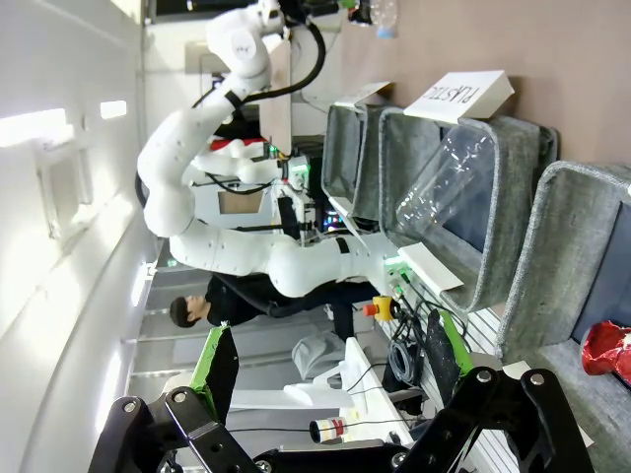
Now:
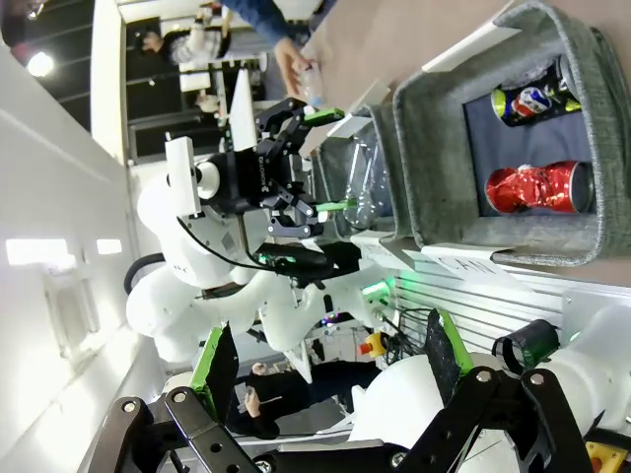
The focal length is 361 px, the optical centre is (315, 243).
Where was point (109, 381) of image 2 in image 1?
[98, 257]
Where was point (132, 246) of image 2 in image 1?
[138, 106]
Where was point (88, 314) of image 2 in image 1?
[82, 187]
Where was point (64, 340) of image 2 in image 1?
[54, 218]
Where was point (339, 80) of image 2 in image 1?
[427, 21]
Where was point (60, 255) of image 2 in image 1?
[57, 127]
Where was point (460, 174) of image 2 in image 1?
[576, 285]
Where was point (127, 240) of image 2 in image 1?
[134, 101]
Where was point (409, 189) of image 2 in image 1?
[514, 298]
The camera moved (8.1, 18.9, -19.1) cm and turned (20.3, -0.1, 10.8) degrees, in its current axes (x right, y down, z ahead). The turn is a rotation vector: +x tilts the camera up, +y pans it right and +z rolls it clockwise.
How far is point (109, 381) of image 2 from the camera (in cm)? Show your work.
Same point in image 1: (98, 257)
Lens distortion: too large to triangulate
Depth by eye ≈ 291.9 cm
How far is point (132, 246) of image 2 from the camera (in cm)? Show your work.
Same point in image 1: (138, 106)
Lens distortion: too large to triangulate
Depth by eye ≈ 502.6 cm
